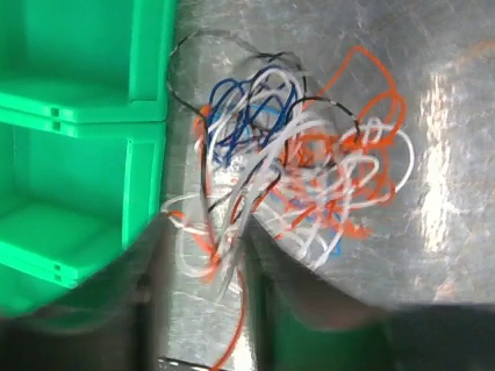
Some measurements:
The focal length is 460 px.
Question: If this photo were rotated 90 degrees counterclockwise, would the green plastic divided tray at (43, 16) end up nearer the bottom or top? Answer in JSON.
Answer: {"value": "bottom"}

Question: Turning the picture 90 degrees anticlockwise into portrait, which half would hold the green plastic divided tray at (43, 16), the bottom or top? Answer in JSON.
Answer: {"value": "bottom"}

